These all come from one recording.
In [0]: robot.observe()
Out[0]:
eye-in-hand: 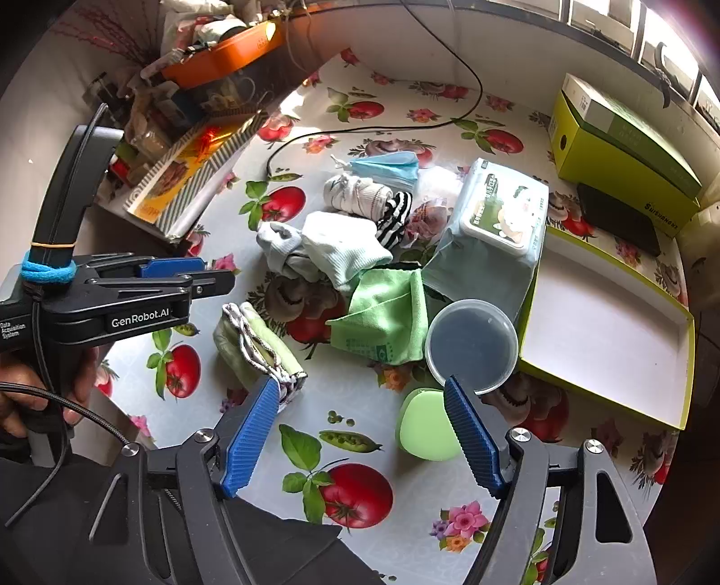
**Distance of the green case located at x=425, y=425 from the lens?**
~6.7 inches

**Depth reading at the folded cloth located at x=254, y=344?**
~9.4 inches

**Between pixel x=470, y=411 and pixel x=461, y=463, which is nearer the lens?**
Pixel x=470, y=411

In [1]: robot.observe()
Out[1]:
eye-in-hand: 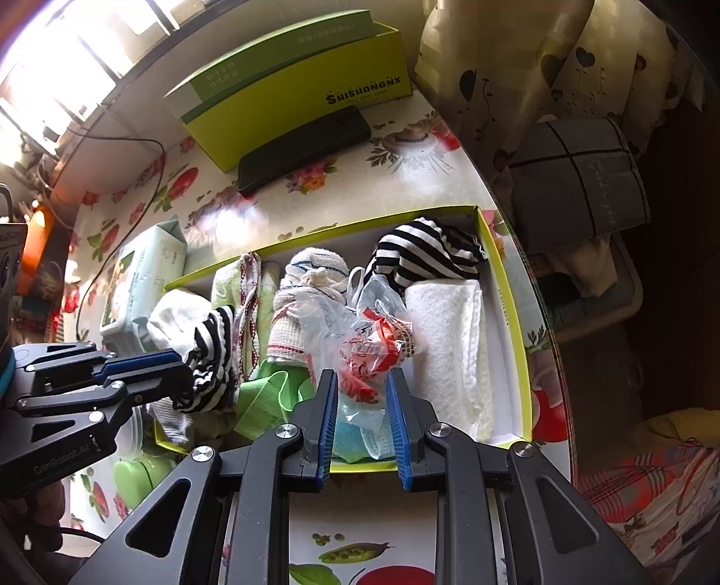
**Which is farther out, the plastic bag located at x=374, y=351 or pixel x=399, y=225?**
Pixel x=399, y=225

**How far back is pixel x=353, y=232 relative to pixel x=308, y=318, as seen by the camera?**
~1.3 inches

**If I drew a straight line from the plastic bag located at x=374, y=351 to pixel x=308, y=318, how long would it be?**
~1.8 inches

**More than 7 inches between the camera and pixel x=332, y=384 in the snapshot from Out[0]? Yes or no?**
Yes

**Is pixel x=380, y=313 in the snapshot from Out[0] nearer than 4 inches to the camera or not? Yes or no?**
No

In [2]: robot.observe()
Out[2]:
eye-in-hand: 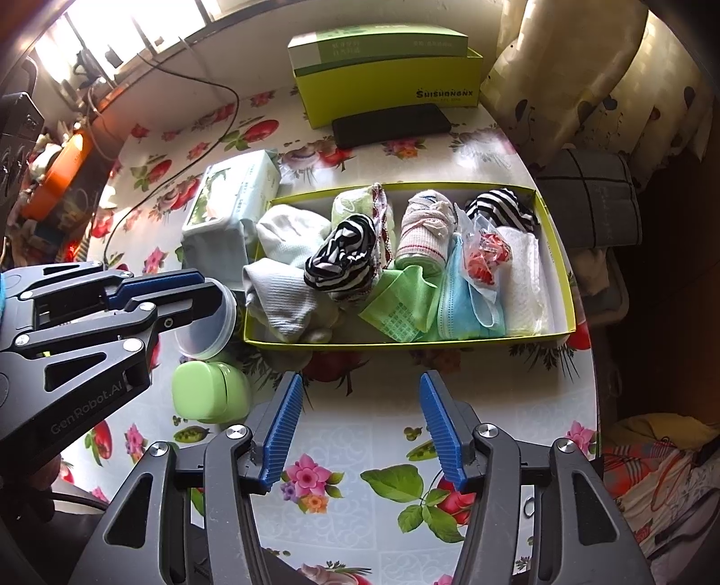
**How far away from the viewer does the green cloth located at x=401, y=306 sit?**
~8.4 inches

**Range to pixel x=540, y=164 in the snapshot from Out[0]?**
~12.3 inches

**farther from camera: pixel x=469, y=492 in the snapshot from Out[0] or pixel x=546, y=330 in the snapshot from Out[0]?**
Pixel x=546, y=330 in the snapshot from Out[0]

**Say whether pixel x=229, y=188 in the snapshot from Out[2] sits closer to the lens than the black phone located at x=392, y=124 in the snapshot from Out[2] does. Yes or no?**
Yes

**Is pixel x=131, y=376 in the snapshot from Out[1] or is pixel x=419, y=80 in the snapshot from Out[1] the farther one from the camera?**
Pixel x=419, y=80 in the snapshot from Out[1]

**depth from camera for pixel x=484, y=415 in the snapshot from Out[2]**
~7.9 inches

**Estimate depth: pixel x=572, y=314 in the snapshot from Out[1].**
~16.6 inches

